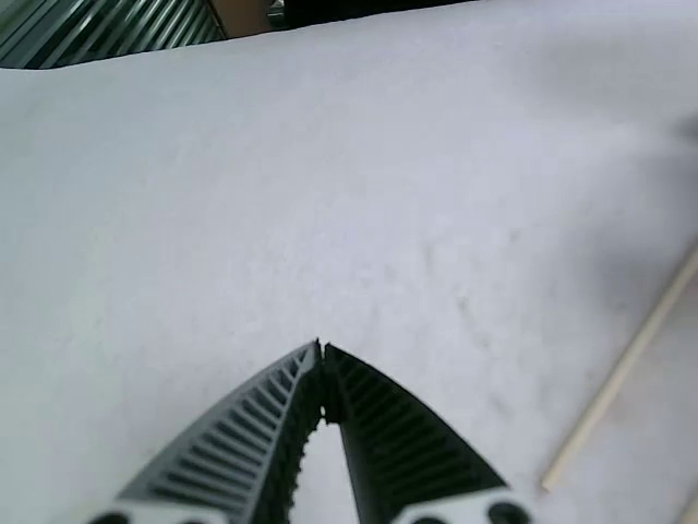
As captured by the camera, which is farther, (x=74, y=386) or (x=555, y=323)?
(x=74, y=386)

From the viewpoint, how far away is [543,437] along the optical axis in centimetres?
19.8

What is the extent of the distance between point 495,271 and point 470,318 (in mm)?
30

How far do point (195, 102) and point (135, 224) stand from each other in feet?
0.460

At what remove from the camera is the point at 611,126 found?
0.941 feet

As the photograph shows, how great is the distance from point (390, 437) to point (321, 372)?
3.4 centimetres

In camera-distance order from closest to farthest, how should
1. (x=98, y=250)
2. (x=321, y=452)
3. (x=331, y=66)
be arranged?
(x=321, y=452), (x=98, y=250), (x=331, y=66)

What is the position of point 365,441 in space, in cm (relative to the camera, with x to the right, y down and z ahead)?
(0.3, 3.5, 9.6)

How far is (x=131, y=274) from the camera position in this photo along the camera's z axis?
1.048 feet

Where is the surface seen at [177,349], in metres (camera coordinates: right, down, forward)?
(-0.096, 0.048, 0.273)

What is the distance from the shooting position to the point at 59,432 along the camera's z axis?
261mm

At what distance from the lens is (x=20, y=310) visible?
0.326m

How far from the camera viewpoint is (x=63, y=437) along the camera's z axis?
258 mm

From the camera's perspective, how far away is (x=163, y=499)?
0.254 ft

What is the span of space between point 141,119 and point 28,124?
14.3 cm

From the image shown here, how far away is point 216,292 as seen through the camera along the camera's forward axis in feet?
0.956

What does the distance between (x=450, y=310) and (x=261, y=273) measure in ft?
0.376

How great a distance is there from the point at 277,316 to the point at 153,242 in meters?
0.121

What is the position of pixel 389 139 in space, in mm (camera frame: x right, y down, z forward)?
(27, -84, 334)

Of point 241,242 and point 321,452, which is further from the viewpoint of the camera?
point 241,242

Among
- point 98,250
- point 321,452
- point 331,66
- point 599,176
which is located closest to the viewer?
point 321,452

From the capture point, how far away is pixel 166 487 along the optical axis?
3.15 inches

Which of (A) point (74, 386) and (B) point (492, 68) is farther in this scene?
(B) point (492, 68)
